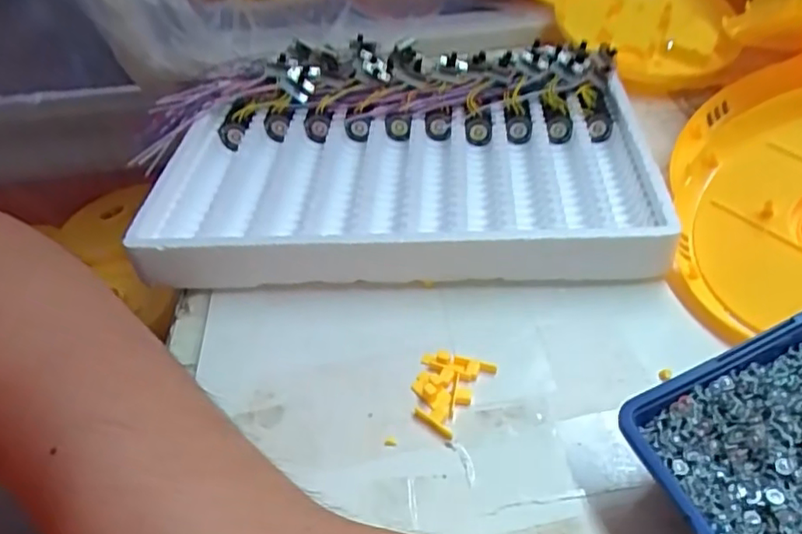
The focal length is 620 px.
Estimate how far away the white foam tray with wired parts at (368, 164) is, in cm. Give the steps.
Edge pixels: (125, 232), (676, 219)
Actual span ≈ 41.7 cm
Span in the image = √((676 - 125)² + (232 - 219)²) = 551 px
Depth = focal length × actual span / span in the image = 620 × 41.7 / 551 = 46.9 cm
